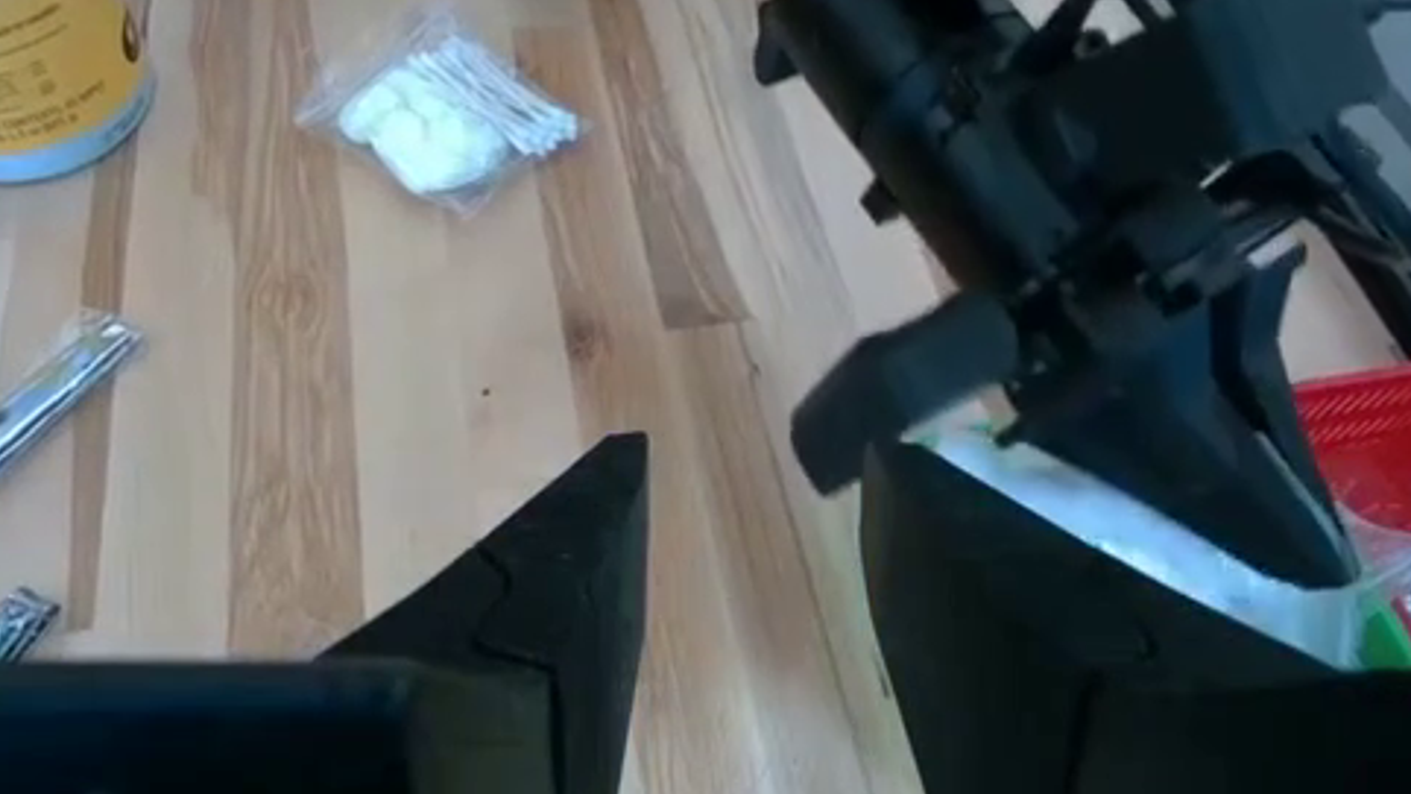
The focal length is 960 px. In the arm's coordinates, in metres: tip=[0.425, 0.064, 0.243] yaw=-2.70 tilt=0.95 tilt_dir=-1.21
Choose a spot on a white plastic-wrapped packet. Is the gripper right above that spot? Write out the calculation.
White plastic-wrapped packet: at (420, 98)
Spot straight below the gripper: (610, 779)
Error right in the image ≈ -0.102 m
Error up in the image ≈ 0.284 m
Image right, in the arm's axes = (cos(yaw), sin(yaw)) = (cos(-2.70), sin(-2.70)) = (-0.904, -0.427)
Image up, in the arm's axes = (-sin(yaw), cos(yaw)) = (0.427, -0.904)
Move = error right × image right + error up × image up = -0.102 × (-0.904, -0.427) + 0.284 × (0.427, -0.904) = (0.213, -0.213) m
New position = tip + move = (0.425, 0.064) + (0.213, -0.213) = (0.638, -0.149) m
Distance to move = √(0.213² + (-0.213)²) = 0.301 m
Lined up (within 0.02 m)? 0.301 ≥ 0.02, so no
